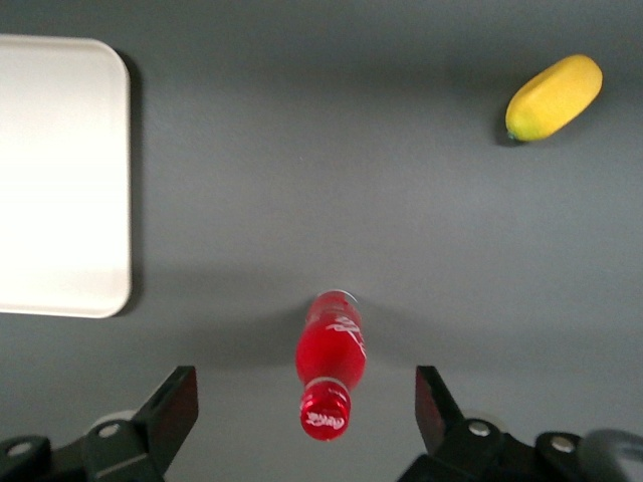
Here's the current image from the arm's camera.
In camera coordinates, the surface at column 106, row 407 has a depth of 16 in.
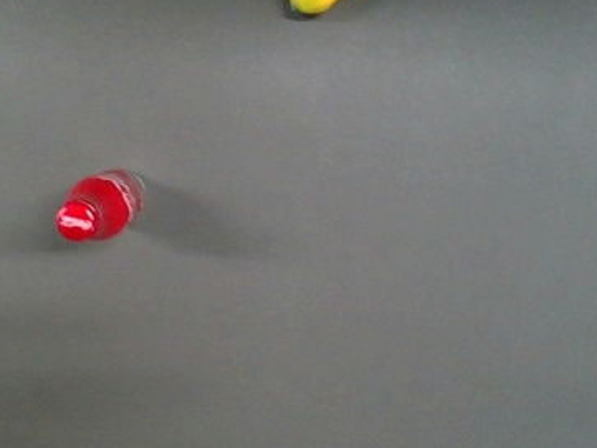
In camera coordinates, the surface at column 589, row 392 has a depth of 27 in.
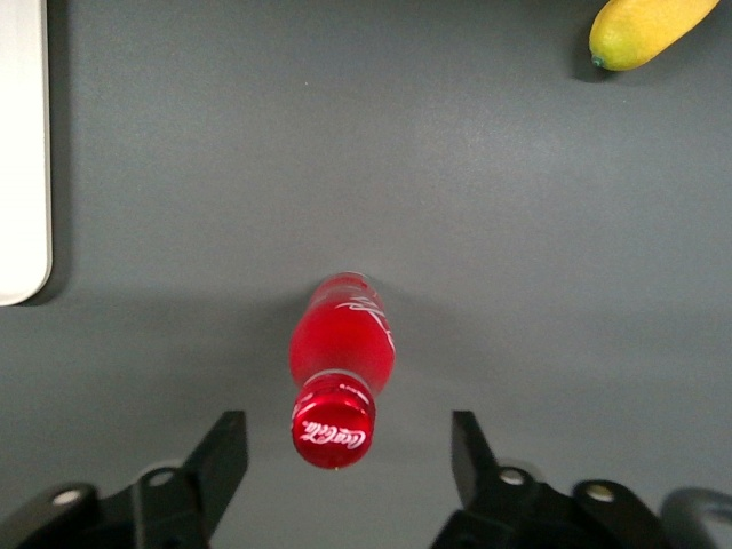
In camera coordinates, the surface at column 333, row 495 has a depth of 14 in.
